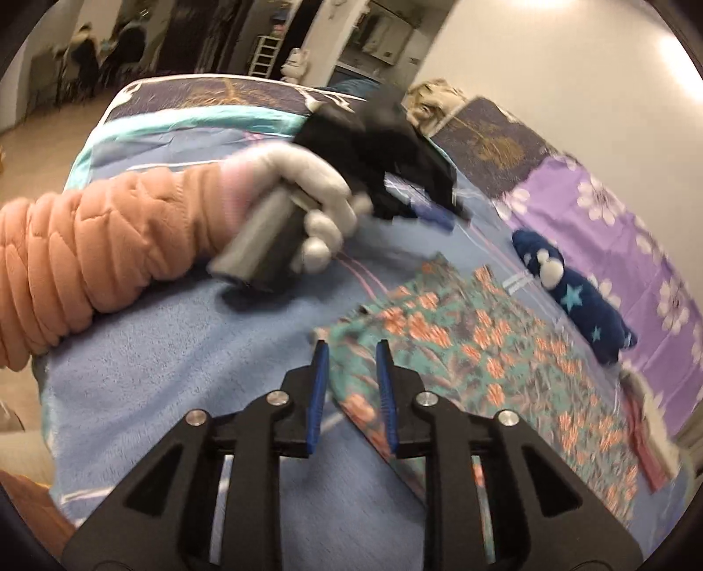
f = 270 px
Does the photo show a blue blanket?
Yes.
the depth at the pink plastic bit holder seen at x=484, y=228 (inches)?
Not visible.
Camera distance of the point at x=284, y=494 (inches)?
3.5in.
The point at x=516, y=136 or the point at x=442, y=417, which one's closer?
The point at x=442, y=417.
